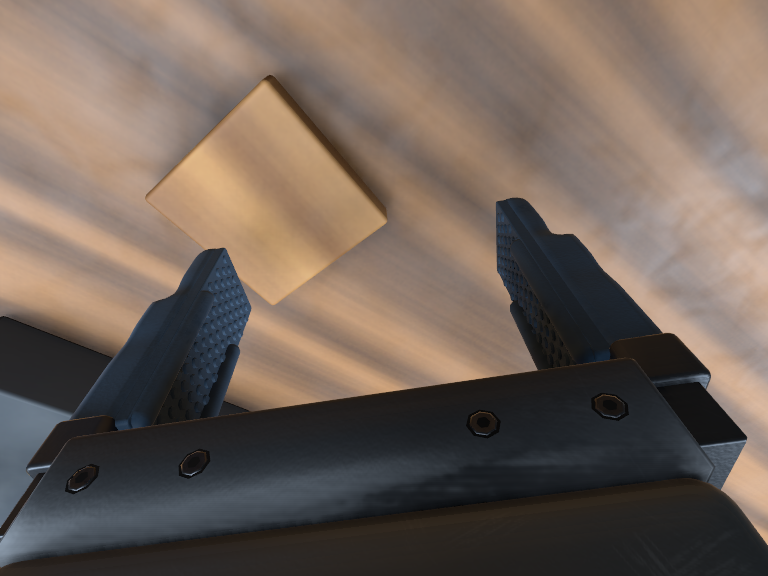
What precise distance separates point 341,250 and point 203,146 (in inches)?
2.60

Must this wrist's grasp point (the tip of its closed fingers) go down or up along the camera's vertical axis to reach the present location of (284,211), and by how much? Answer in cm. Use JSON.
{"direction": "up", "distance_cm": 2.0}

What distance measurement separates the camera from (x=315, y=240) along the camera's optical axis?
7.04 inches

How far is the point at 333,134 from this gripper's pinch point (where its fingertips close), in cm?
5.4

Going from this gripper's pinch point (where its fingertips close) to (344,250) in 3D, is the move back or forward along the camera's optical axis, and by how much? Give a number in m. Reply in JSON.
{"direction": "forward", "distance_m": 0.029}

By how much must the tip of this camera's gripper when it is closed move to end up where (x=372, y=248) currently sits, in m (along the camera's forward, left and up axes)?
(0.045, -0.001, 0.008)

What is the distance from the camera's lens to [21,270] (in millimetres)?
197

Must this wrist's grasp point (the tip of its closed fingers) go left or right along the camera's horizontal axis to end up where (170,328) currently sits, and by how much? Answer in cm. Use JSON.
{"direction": "left", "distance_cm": 5.0}

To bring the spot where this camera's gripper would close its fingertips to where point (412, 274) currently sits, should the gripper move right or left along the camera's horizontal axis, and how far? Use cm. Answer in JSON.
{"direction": "right", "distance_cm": 2.1}

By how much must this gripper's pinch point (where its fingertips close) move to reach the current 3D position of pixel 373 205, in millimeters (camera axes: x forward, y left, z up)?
(19, -2, 23)

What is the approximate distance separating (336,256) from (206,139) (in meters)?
0.067

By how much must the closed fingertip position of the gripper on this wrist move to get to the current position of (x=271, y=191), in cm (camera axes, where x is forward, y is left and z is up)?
(1.3, 3.8, 2.7)

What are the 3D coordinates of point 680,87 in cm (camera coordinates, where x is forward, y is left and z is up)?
(16.4, -11.6, 7.8)

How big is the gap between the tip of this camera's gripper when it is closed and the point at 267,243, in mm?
51

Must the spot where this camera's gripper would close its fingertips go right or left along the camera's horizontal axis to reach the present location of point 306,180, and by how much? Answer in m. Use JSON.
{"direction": "left", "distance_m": 0.023}

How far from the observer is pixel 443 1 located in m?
0.145

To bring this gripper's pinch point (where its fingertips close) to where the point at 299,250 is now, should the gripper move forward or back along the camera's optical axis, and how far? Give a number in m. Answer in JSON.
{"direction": "forward", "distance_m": 0.028}

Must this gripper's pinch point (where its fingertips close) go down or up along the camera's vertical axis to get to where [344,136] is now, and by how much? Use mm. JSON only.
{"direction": "up", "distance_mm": 50}

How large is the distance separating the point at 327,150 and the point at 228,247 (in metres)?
0.060

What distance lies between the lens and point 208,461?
2.46 inches
